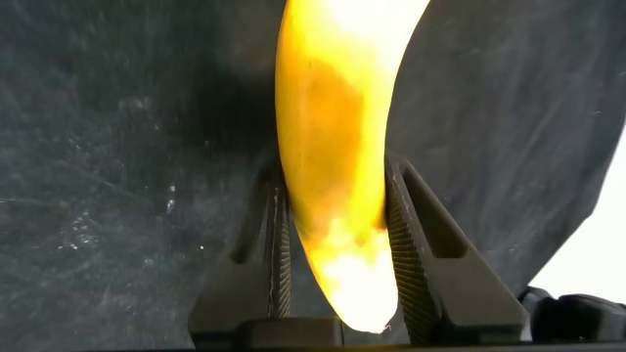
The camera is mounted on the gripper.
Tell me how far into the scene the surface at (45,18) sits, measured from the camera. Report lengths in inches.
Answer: I'd estimate 3 inches.
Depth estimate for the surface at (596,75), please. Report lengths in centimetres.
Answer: Maybe 31 centimetres.
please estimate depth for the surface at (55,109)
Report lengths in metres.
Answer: That's 0.09 metres.
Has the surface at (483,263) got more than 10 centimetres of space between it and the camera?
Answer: no
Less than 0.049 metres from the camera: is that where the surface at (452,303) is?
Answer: no
